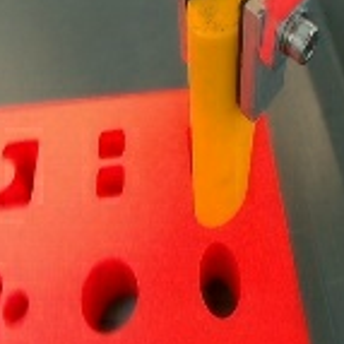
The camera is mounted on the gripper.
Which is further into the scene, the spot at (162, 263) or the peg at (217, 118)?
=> spot at (162, 263)
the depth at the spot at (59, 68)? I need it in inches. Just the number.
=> 15
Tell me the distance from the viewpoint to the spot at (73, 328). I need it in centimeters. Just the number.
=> 23
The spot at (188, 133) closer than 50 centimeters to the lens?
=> yep
